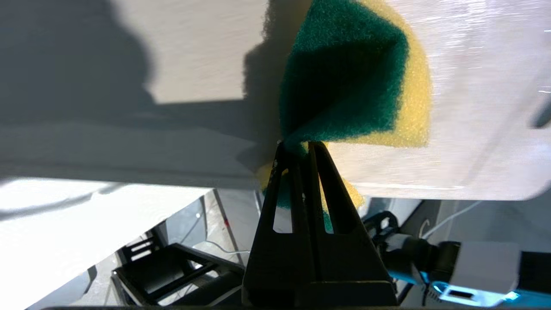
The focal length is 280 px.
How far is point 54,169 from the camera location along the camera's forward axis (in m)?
0.190
